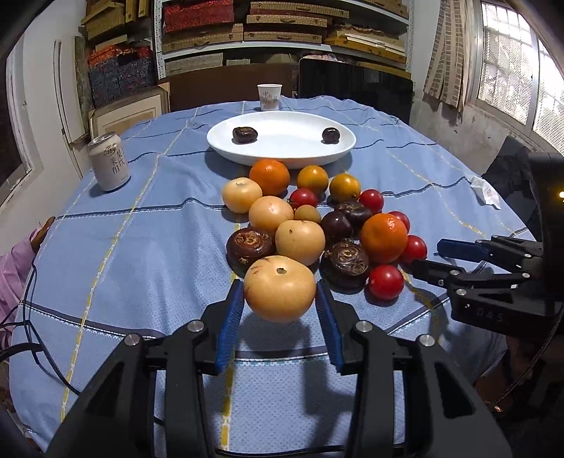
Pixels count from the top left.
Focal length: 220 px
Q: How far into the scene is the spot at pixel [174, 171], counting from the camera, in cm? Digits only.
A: 30.3
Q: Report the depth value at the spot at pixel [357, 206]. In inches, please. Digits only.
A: 8.4
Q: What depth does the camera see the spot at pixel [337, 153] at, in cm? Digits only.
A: 27.2
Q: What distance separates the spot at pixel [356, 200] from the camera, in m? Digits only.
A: 0.231
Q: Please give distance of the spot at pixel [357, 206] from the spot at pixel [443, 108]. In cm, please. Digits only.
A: 173.3
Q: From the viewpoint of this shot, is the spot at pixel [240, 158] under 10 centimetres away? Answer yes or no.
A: no
